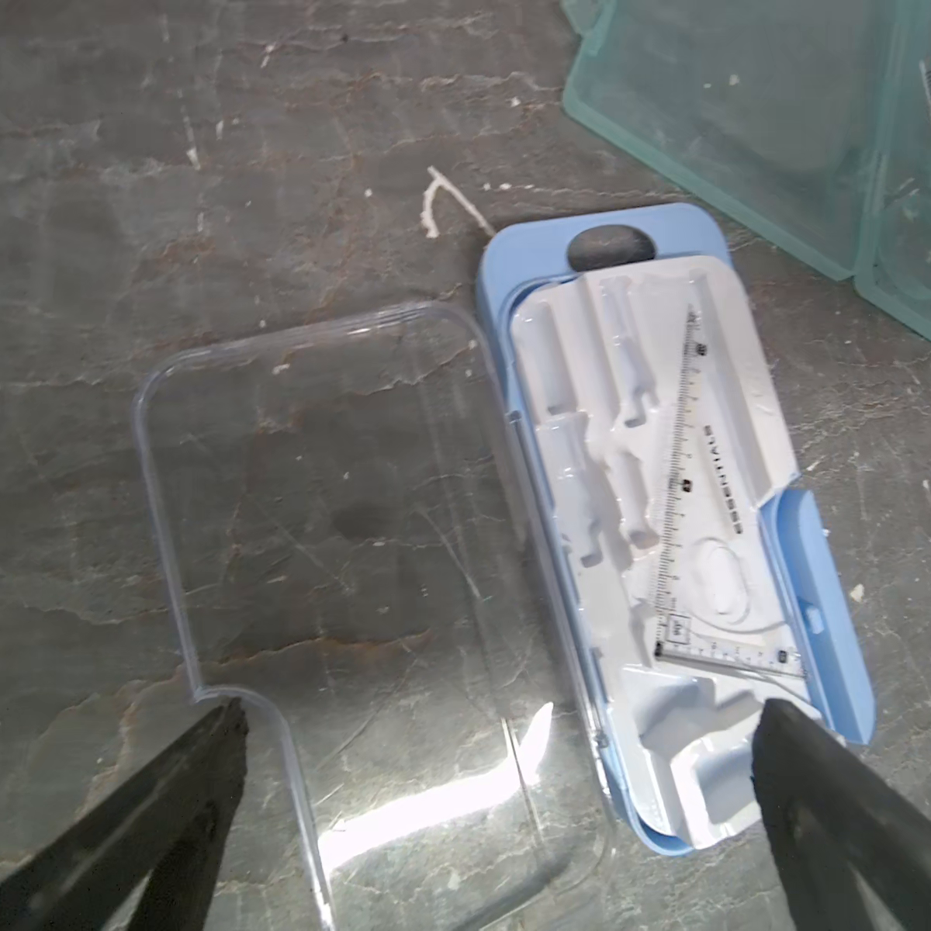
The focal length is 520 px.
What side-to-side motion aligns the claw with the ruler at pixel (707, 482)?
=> Right 7.1 cm
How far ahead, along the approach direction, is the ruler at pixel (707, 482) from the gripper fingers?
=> About 9.3 cm
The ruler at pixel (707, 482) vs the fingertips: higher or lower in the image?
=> Higher
